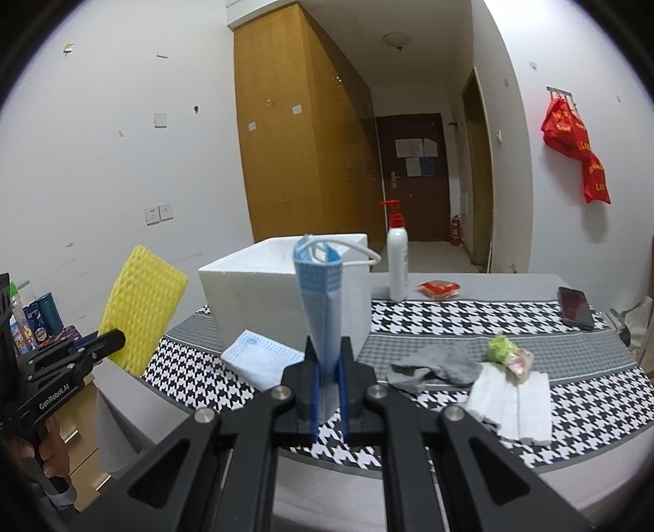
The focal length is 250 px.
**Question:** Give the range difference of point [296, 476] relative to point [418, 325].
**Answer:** Approx. -0.22 m.

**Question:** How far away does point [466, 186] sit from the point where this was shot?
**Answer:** Approx. 2.76 m.

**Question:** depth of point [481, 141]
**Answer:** Approx. 2.03 m.

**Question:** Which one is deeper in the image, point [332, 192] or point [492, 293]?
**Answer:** Point [332, 192].

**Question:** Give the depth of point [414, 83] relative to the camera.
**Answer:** Approx. 2.86 m.

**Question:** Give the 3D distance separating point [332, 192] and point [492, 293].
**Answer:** Approx. 1.43 m.

